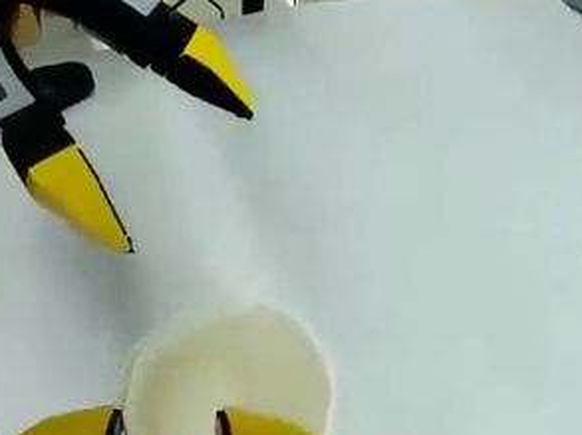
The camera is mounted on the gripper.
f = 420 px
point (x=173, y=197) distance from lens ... 337 mm
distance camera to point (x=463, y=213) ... 373 mm
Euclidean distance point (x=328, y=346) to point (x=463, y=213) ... 184 mm
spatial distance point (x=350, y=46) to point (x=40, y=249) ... 415 mm
